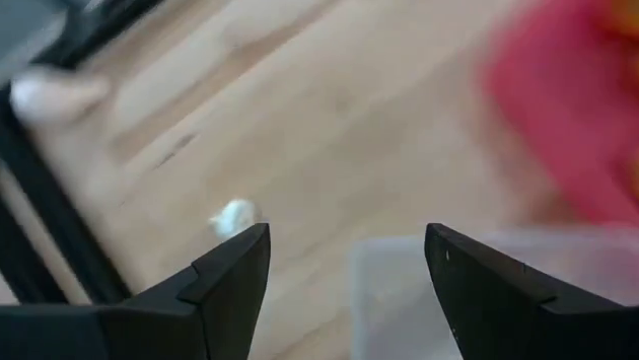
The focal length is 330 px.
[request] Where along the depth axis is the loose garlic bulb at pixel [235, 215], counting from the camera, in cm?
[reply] 27.9 centimetres
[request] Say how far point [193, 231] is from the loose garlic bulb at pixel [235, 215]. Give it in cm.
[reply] 4.3 centimetres
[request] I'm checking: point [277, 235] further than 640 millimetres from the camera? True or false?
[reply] false
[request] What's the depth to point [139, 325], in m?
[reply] 0.043 metres
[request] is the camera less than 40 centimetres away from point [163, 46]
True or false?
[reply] true
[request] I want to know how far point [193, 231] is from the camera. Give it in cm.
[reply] 28.7 centimetres
